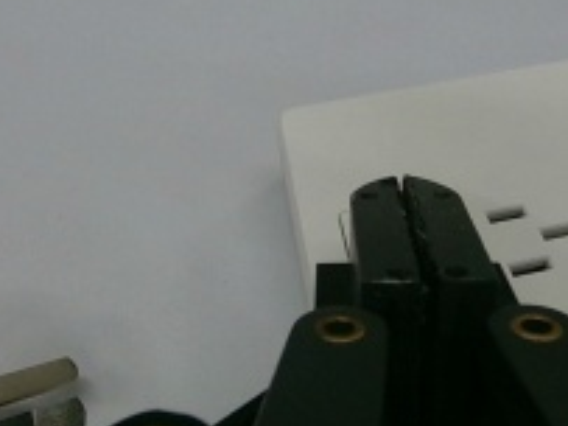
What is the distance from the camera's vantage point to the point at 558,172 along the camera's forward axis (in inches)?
4.91

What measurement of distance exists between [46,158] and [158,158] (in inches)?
1.28

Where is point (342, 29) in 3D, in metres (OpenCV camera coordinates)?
(0.020, -0.061, 0.200)

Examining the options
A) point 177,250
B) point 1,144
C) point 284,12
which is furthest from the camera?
point 284,12

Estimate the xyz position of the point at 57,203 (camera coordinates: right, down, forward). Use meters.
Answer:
(-0.060, -0.003, 0.169)

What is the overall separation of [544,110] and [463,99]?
0.062ft

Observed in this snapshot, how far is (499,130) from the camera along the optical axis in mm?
133

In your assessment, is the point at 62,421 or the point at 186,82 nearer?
the point at 62,421

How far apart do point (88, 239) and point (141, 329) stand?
0.103 feet

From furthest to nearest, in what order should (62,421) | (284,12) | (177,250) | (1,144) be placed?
1. (284,12)
2. (1,144)
3. (177,250)
4. (62,421)

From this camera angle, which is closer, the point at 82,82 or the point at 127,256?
the point at 127,256

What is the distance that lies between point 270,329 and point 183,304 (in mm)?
22

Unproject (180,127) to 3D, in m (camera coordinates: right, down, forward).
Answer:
(-0.030, -0.025, 0.181)

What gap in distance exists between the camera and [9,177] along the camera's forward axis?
177 millimetres

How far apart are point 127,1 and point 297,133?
11.6 cm

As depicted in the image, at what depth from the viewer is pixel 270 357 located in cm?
13.5

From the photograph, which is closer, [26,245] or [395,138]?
[395,138]

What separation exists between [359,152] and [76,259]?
0.076 m

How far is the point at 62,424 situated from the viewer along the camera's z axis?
125 millimetres

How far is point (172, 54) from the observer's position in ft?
0.661

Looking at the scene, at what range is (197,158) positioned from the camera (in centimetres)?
17.3

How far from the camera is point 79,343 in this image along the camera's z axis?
0.143 meters

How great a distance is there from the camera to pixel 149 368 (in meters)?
0.137
